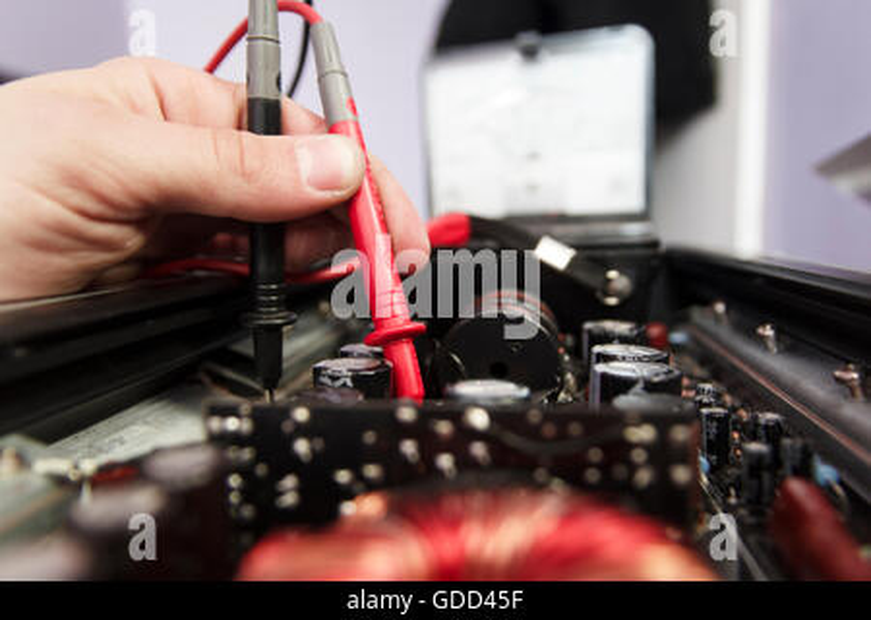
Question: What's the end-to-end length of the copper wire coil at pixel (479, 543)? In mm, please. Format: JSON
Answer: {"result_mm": 65}

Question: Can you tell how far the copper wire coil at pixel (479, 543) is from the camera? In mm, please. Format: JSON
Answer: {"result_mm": 102}

